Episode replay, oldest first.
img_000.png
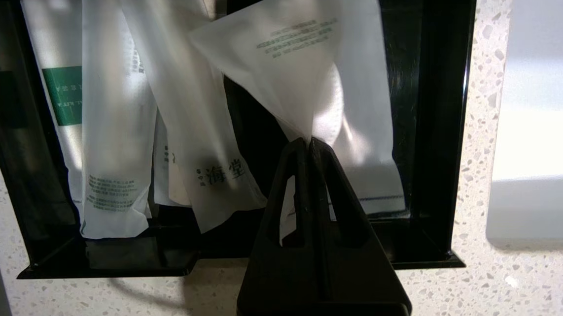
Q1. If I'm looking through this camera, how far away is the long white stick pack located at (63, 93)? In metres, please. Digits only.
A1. 0.154

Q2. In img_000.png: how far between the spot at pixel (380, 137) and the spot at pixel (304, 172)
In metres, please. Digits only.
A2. 0.070

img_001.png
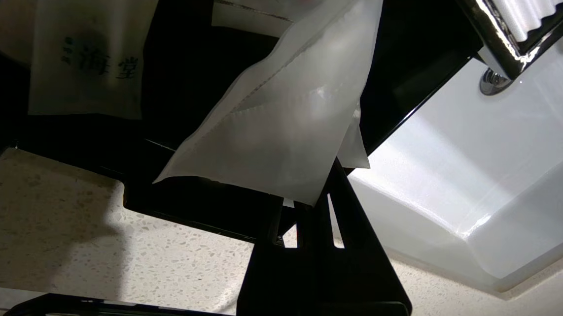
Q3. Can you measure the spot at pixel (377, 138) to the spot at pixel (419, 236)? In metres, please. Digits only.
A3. 0.385

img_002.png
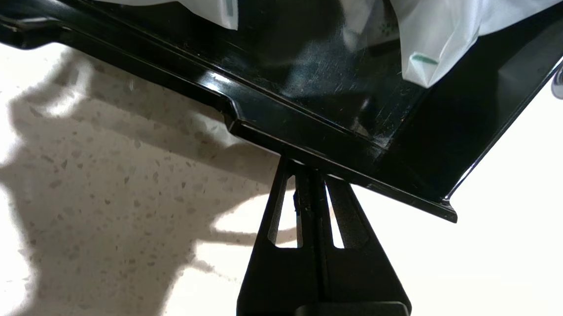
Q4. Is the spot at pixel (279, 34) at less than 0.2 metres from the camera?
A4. yes

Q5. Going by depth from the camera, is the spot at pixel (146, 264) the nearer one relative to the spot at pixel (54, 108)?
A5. no

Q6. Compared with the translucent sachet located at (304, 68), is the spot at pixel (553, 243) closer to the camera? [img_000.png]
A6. no

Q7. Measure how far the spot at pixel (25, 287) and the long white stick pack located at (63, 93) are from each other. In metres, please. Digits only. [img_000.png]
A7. 0.145

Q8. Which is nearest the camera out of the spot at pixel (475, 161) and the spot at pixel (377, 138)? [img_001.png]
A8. spot at pixel (377, 138)

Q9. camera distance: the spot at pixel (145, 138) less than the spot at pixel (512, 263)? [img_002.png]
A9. yes

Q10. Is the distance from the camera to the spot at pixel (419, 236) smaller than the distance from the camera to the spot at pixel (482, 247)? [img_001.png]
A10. yes

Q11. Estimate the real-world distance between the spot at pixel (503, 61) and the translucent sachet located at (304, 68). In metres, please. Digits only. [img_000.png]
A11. 0.125

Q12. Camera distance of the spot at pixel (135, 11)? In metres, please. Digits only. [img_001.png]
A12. 0.106

